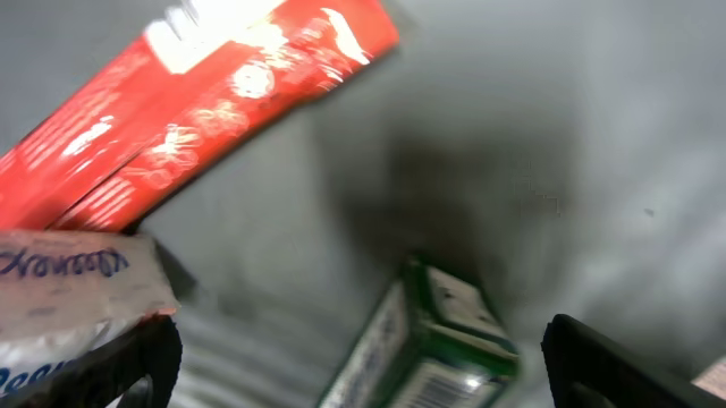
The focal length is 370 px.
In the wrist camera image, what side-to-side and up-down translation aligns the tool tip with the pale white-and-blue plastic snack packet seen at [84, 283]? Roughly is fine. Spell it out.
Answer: six centimetres left and two centimetres up
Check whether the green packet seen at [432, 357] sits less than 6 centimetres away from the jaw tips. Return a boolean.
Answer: true
